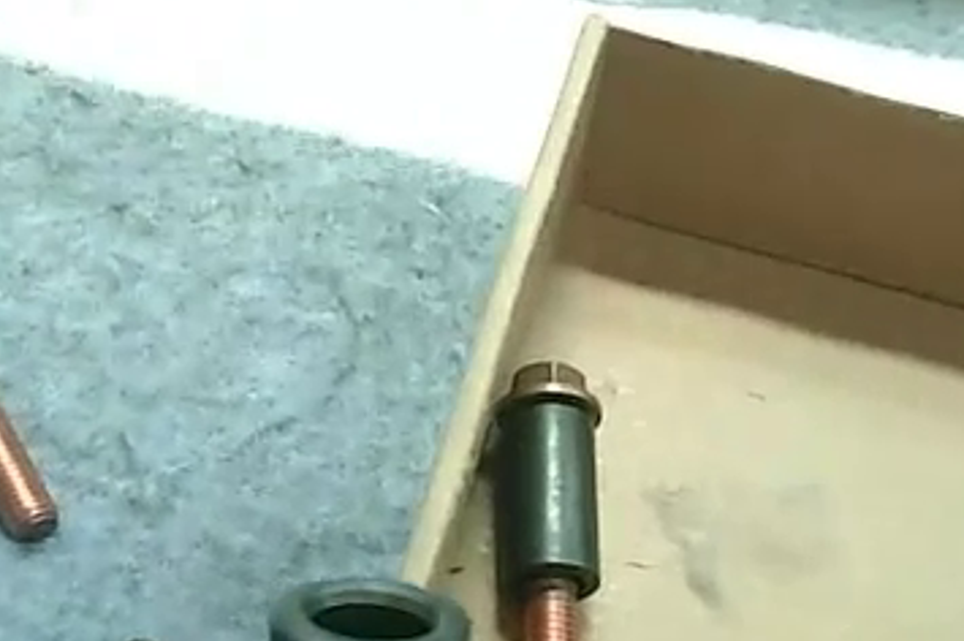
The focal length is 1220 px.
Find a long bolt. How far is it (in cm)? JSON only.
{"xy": [547, 414], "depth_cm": 23.1}
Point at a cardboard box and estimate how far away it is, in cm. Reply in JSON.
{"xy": [913, 357], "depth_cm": 26.6}
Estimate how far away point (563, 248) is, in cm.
27.3
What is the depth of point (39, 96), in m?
0.285
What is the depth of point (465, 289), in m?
0.267
